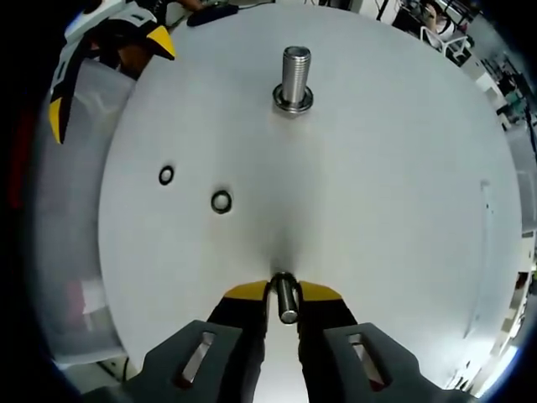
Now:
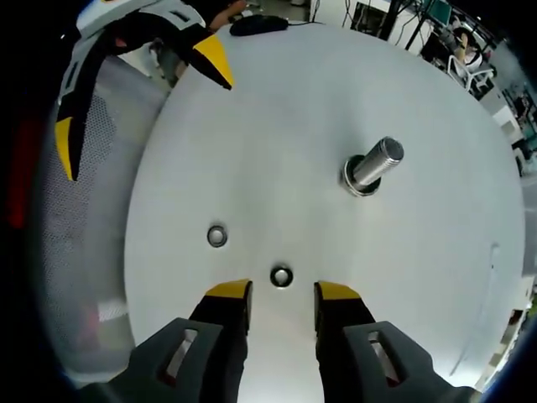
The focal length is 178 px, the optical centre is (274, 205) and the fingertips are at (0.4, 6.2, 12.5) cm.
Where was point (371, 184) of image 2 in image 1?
[302, 100]
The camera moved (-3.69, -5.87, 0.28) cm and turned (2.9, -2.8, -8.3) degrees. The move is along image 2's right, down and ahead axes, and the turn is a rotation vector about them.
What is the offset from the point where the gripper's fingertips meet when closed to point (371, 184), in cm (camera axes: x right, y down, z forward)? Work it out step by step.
Same point in image 1: (302, 100)
Lens distortion: too large to triangulate
Depth by eye ≈ 13.2 cm
Right of the camera ≈ 8.0 cm
Down from the camera ≈ -1.7 cm
Offset = (right, down, depth) − fingertips = (8.0, -1.7, 13.2) − (0.4, 6.2, 12.5) = (7.6, -7.9, 0.7) cm
If I closed now, would that point be between the fingertips? no
